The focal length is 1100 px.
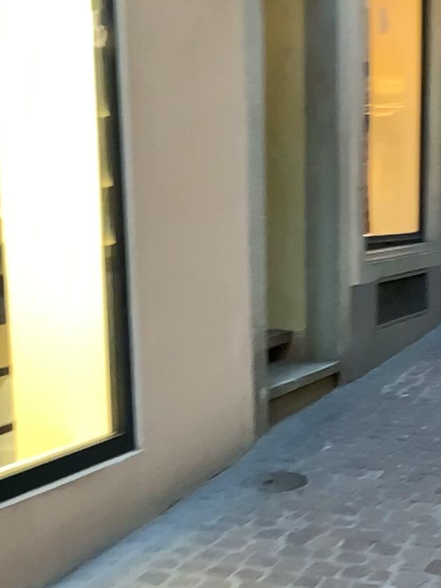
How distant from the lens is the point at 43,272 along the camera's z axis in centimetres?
382

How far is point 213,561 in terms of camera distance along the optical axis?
343cm

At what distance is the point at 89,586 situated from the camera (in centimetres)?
324

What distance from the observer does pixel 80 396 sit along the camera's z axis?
3799mm

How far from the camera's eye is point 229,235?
180 inches

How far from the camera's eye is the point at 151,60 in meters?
4.04

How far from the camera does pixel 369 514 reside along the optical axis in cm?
381

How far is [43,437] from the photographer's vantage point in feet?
12.7

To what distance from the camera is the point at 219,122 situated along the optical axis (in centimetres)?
441
